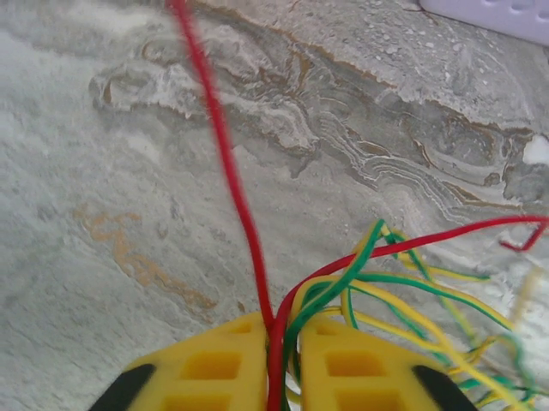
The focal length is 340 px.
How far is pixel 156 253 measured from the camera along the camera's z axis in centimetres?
14.3

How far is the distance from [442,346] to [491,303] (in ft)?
0.110

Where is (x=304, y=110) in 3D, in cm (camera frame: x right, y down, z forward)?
(1.2, -4.6, 16.2)

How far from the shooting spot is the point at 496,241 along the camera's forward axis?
0.166 m

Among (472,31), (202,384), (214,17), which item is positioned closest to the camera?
(202,384)

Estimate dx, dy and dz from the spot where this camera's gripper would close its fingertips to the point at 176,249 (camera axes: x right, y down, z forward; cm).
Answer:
(-4.5, -1.6, 5.1)

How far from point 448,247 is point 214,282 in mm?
112

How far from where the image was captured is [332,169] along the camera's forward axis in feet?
0.523

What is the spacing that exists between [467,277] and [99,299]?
0.166 metres

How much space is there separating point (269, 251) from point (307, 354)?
0.082 m

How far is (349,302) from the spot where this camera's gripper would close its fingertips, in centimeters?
5.8

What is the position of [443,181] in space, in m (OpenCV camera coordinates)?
(0.082, -0.012, 0.167)

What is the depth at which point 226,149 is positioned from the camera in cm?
15.4

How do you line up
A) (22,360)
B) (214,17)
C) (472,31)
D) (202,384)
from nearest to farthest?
(202,384), (22,360), (214,17), (472,31)

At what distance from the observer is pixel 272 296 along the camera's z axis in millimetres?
147

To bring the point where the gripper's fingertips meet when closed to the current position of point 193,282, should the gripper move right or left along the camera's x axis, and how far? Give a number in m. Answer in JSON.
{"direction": "left", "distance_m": 0.038}

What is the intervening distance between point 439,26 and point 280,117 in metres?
0.105

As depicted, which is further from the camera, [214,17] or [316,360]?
[214,17]

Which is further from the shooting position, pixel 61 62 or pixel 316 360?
pixel 61 62

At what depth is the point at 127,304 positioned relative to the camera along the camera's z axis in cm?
13.8

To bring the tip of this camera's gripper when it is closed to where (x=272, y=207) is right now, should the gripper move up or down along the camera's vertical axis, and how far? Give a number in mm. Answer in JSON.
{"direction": "up", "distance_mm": 34}

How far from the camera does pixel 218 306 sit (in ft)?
0.469

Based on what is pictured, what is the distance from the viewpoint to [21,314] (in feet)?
0.433

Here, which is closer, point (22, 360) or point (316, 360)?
point (316, 360)

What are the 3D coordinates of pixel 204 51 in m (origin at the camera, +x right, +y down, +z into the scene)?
(-0.035, -0.073, 0.159)

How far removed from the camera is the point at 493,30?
0.597 feet

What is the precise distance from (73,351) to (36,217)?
0.057 meters
